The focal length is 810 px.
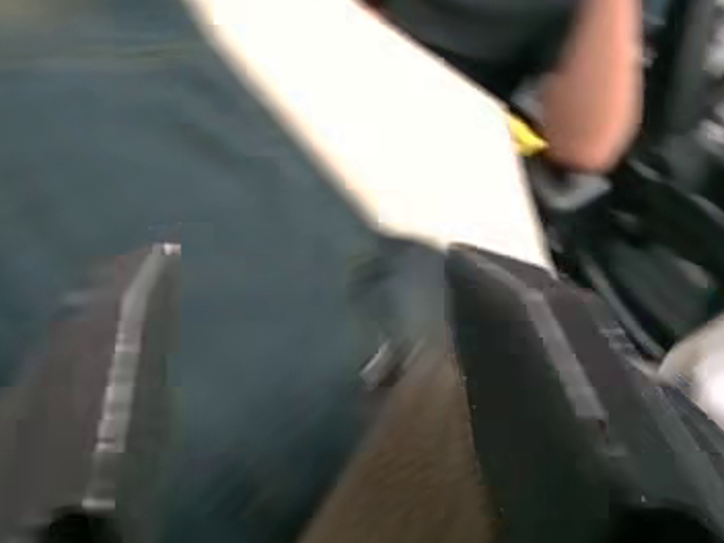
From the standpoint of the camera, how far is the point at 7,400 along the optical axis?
0.214ft

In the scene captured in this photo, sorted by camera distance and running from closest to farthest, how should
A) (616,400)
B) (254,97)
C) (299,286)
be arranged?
(616,400)
(299,286)
(254,97)

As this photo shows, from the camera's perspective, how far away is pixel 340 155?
416mm

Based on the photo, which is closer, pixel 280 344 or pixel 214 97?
pixel 280 344

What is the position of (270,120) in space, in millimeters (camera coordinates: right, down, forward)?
(-44, -73, 378)

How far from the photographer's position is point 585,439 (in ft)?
0.227

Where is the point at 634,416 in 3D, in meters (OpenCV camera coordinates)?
(0.022, 0.012, 0.070)

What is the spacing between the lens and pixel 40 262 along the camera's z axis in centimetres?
22.2

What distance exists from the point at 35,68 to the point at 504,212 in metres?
0.310

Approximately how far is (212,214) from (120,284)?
0.733 ft

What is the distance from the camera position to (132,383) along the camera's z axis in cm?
6.8

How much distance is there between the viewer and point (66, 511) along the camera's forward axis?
57 mm

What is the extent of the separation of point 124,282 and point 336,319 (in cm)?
21.7

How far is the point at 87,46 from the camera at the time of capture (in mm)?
311

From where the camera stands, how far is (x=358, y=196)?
0.399 meters

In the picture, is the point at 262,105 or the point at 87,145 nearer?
the point at 87,145

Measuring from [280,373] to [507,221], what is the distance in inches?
10.75

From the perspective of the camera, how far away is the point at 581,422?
7.0 cm

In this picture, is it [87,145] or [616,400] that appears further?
[87,145]

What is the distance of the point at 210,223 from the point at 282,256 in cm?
3.2

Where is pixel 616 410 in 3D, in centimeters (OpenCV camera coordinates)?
(2.1, 1.1, 7.0)

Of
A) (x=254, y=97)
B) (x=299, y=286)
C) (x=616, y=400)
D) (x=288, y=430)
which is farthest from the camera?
(x=254, y=97)

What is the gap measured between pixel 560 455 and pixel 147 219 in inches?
8.72
